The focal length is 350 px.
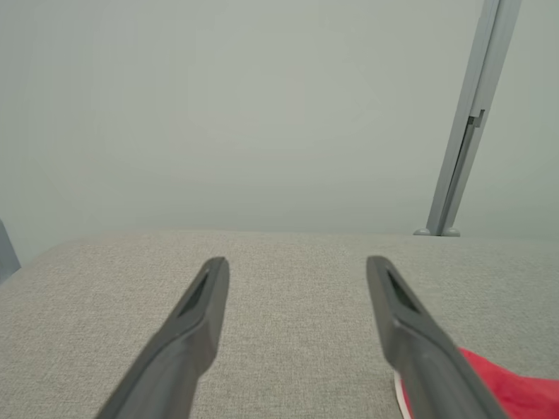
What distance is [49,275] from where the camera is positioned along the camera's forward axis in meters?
0.385

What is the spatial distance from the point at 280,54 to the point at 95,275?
0.486 metres

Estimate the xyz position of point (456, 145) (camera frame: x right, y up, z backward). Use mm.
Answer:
(370, 133, -703)

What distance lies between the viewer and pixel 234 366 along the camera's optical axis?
9.86 inches

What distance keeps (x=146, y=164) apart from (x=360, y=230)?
47.7cm

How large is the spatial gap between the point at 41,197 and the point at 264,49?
0.568 meters

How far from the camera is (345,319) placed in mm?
295

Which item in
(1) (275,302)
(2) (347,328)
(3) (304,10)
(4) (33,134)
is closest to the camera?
(2) (347,328)

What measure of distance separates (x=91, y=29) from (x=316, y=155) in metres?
0.455

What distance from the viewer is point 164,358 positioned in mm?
68

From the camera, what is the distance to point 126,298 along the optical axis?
331 millimetres

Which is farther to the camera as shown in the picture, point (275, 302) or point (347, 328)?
point (275, 302)

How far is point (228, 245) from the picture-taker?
436 millimetres

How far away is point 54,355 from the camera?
0.268 m

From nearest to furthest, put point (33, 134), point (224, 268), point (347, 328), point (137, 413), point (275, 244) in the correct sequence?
point (137, 413) → point (224, 268) → point (347, 328) → point (275, 244) → point (33, 134)

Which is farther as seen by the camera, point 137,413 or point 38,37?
point 38,37

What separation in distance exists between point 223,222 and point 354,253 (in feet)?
1.391

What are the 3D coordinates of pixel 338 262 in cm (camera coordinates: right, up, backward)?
(6.8, -6.1, -38.9)

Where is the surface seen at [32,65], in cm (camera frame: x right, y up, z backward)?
(-44.4, 25.9, -66.3)

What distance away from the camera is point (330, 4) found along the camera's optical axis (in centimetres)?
61.2

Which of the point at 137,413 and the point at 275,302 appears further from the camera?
the point at 275,302

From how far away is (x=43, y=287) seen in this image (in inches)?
14.16

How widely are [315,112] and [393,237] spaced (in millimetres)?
328
